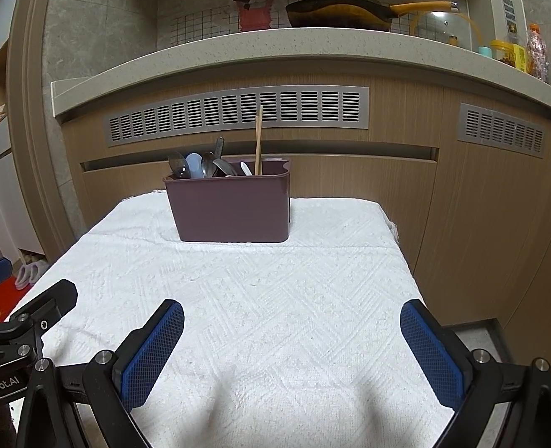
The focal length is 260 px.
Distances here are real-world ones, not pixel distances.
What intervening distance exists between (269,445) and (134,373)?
143mm

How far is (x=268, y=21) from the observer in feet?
2.61

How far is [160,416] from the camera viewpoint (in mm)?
156

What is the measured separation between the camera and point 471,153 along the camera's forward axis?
40.8cm

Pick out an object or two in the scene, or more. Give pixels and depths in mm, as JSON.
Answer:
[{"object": "chopsticks", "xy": [258, 134], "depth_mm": 402}]

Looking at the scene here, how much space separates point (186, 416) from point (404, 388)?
0.18 m

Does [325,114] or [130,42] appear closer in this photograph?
[325,114]

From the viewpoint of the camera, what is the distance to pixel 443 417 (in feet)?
0.43

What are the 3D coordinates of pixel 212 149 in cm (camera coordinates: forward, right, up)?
(50.9, -13.3, 15.3)

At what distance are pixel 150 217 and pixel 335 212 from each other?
14.37 inches

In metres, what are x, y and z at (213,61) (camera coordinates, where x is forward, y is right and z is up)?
(0.395, -0.118, 0.295)

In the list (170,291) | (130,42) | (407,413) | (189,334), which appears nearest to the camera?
(407,413)

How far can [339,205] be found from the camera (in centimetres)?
48.0

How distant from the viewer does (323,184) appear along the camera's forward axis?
0.50 m

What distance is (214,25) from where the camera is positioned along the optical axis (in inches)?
32.38

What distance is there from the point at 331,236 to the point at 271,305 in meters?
0.16

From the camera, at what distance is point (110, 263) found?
0.35 metres

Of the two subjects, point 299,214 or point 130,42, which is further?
point 130,42
